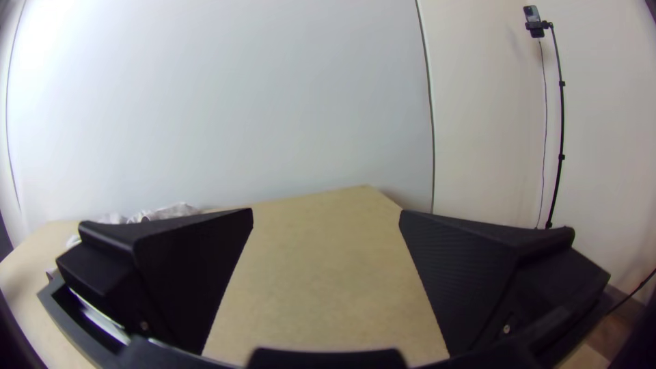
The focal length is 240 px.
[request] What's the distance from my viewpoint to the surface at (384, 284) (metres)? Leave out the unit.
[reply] 0.245
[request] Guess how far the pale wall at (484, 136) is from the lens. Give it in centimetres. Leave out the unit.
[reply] 76.6
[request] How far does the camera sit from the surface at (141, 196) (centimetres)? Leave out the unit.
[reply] 49.5
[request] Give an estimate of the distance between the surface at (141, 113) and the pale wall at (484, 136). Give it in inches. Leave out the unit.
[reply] 44.9
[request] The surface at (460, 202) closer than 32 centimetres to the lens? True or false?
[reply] False
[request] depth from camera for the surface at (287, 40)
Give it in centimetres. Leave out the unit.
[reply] 53.6
